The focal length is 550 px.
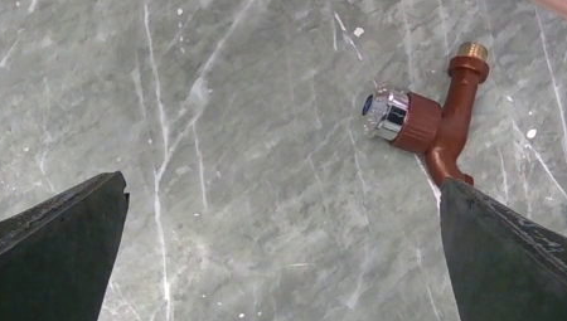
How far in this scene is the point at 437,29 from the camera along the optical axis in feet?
1.286

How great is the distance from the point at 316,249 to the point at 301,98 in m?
0.102

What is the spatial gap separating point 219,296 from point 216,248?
2.9 cm

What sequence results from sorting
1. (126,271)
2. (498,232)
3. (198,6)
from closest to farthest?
(498,232)
(126,271)
(198,6)

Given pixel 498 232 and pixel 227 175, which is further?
pixel 227 175

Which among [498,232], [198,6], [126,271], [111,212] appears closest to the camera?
[498,232]

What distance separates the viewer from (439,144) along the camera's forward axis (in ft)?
1.140

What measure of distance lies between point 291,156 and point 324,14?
10.9cm

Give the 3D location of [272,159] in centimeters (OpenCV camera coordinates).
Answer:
(-0.7, -0.1, 36.5)

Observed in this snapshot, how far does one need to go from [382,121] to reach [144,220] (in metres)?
0.164

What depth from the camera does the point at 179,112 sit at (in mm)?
368

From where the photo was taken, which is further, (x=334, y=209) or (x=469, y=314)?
(x=334, y=209)

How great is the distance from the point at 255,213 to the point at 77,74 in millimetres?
153

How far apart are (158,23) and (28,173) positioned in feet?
0.431

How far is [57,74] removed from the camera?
368 mm

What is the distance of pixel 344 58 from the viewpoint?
382 mm

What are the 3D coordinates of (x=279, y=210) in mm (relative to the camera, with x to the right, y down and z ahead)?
(-2, 32, 358)

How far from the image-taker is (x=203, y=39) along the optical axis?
1.245ft

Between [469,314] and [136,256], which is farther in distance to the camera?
[136,256]

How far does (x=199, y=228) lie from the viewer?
0.354 m

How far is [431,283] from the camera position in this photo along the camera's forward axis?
1.163ft

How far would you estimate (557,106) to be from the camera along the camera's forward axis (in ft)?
1.262

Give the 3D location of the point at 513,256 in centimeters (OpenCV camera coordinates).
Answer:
(4.1, 1.7, 9.7)
